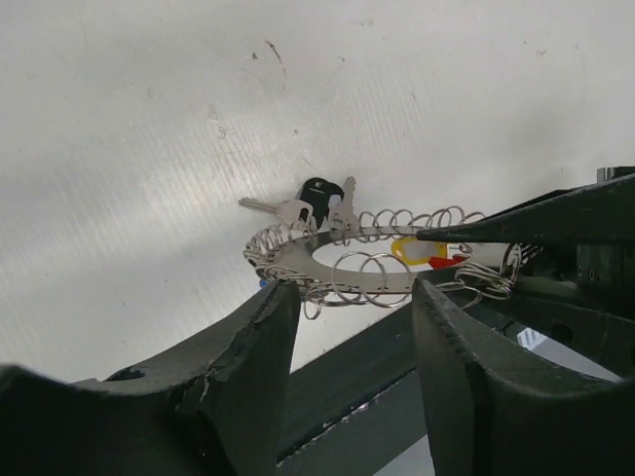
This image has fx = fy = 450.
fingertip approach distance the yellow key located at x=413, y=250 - 2.1 in
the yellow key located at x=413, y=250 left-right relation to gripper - right
